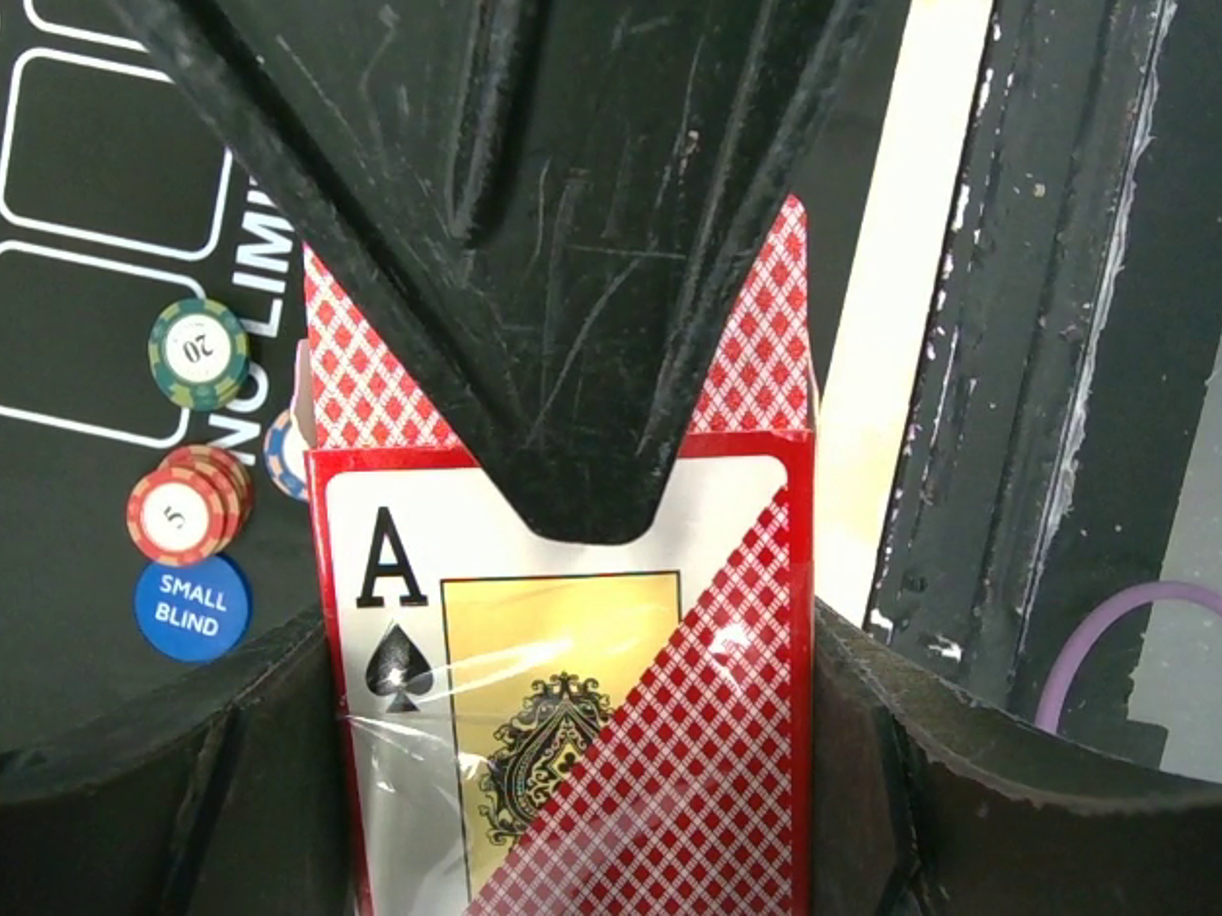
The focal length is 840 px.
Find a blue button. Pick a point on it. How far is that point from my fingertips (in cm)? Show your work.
Where the fingertips would meet: pixel (579, 593), depth ≈ 14.8 cm
Blue button: pixel (190, 599), depth ≈ 34.7 cm
Ahead = object depth − fingertip depth = 34.7 − 14.8 = 19.9 cm
Right of the fingertips ≈ -17.3 cm
Down from the fingertips ≈ 3.6 cm
Total distance = √(ahead² + right² + down²) = √(19.9² + (-17.3)² + 3.6²) = 26.6 cm
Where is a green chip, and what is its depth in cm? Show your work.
Position in the image: (195, 342)
Edge pixels: (198, 299), (198, 410)
Size in the image = 410 − 299 = 111 px
Real size ≈ 4.4 cm
Depth = focal length × real size ÷ size in the image = 840 × 4.4 ÷ 111 = 33.3 cm
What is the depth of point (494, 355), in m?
0.072
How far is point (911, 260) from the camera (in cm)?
33.3
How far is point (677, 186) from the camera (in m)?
0.067
